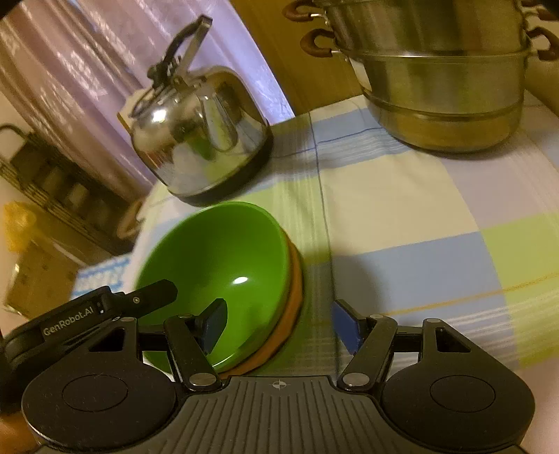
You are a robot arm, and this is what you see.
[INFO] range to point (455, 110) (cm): 21.4
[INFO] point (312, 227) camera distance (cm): 32.3
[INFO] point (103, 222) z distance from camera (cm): 184.9
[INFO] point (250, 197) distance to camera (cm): 41.1
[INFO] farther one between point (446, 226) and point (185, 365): point (446, 226)
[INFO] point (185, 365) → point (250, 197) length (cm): 36.4
